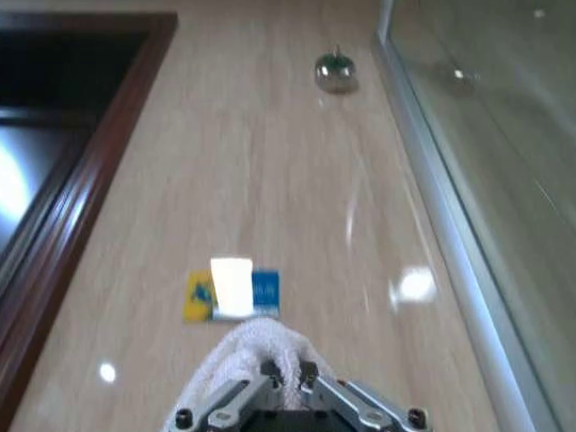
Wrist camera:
<question>How far should the jaws open to grab the round metal hook at (334, 68)?</question>
<answer>3.5 inches.</answer>
<question>What's the depth of the round metal hook at (334, 68) in this frame?</question>
<answer>29.7 inches.</answer>
